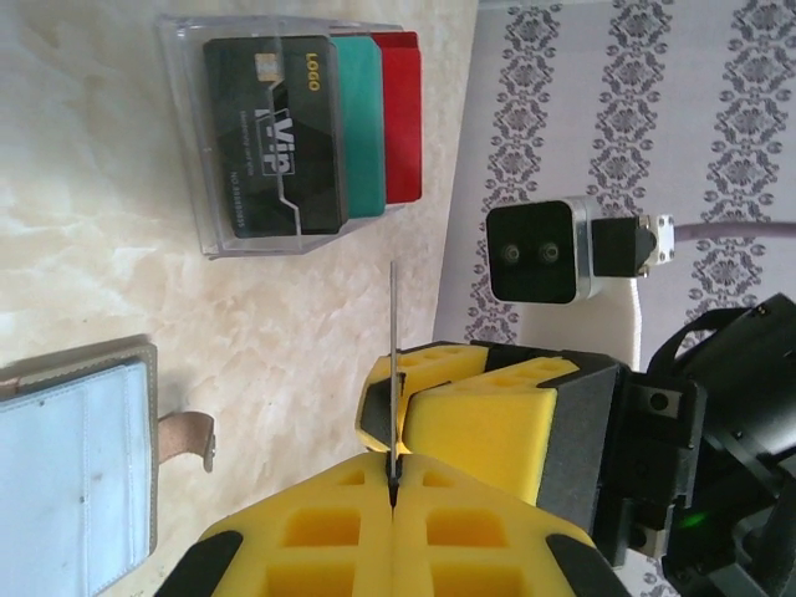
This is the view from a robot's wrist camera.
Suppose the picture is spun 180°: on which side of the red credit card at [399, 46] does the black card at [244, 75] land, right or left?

Right.

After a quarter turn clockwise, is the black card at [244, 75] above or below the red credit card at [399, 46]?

Above.

